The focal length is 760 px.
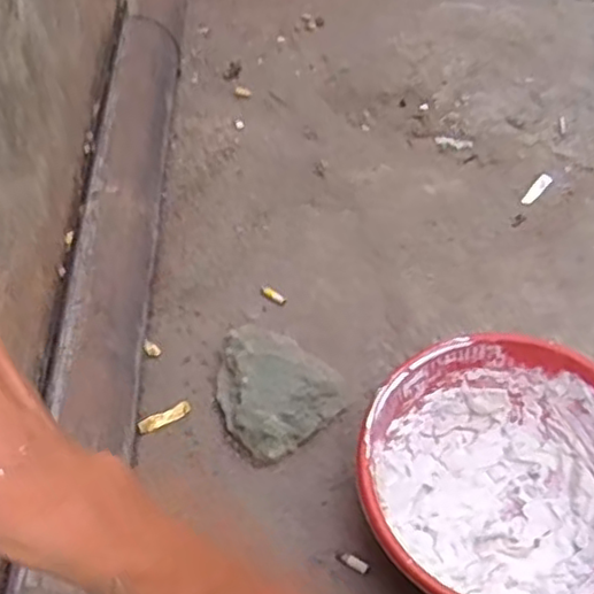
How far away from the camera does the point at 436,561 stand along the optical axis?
653 millimetres

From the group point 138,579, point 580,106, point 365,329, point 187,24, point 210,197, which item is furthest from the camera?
point 187,24

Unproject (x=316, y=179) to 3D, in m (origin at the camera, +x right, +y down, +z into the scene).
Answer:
(0.026, -0.148, 0.989)

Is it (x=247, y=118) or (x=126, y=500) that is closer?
(x=126, y=500)

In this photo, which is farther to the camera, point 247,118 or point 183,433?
point 247,118

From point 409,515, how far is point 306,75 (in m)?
0.69

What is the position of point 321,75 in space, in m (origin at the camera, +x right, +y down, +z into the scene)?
(0.036, -0.316, 1.127)

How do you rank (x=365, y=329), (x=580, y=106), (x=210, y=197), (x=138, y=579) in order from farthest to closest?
(x=580, y=106) > (x=210, y=197) > (x=365, y=329) > (x=138, y=579)

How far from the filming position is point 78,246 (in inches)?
31.69

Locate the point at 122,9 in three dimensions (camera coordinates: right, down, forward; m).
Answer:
(-0.229, -0.378, 1.067)

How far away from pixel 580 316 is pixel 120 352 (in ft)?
1.66

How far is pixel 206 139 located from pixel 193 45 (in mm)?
201

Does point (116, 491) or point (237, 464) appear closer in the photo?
point (116, 491)

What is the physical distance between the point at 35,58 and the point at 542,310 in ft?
1.93

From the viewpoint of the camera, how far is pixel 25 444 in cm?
24.9

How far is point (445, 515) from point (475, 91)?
67.3 cm

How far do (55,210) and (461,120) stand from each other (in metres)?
0.56

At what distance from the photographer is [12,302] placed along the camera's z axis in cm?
66.2

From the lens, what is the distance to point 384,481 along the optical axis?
0.67 meters

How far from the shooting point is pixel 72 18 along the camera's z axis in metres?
0.88

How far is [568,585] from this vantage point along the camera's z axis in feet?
2.07

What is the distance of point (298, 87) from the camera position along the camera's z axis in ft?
3.62

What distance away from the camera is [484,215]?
3.071 ft
